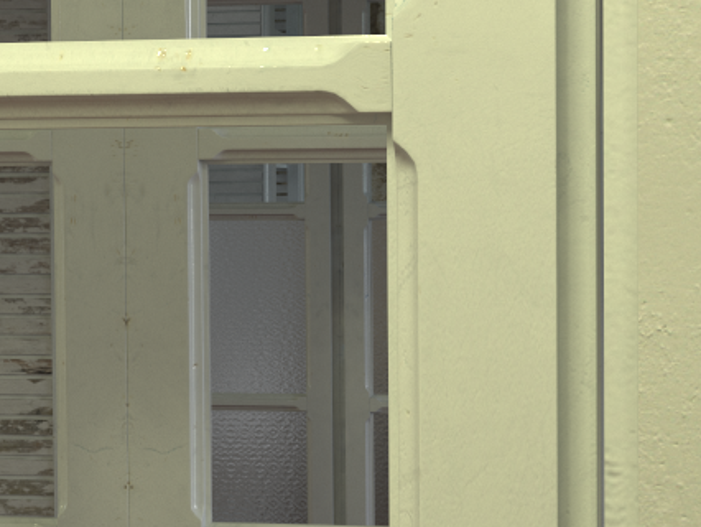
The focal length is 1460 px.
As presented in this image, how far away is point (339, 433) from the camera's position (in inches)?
124

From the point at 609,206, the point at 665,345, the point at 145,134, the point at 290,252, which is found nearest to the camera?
the point at 665,345

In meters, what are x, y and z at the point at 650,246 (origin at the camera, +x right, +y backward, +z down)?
(0.13, -0.62, -0.01)

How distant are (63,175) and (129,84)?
36.8 inches

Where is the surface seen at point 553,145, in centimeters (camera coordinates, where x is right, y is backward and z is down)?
(9, -67, -5)

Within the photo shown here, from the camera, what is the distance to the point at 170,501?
1613 millimetres

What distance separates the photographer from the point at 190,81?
0.70 metres

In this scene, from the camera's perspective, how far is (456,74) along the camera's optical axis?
0.68m

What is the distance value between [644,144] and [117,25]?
1.07 m

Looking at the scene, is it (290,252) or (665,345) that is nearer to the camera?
(665,345)

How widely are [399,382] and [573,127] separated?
0.48ft

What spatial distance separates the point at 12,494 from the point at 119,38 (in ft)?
6.28

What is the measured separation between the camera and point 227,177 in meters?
3.16

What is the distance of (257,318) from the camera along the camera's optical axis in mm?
3159

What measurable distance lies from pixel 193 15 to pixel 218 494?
70.3 inches

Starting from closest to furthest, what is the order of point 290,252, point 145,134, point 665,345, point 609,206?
point 665,345, point 609,206, point 145,134, point 290,252

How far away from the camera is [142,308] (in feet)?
5.28

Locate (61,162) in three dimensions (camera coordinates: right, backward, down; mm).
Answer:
(-316, -1617, -111)

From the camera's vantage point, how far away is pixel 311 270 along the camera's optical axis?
3118 millimetres

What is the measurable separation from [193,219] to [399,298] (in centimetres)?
93

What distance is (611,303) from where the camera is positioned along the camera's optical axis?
668 millimetres

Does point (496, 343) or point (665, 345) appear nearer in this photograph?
point (665, 345)
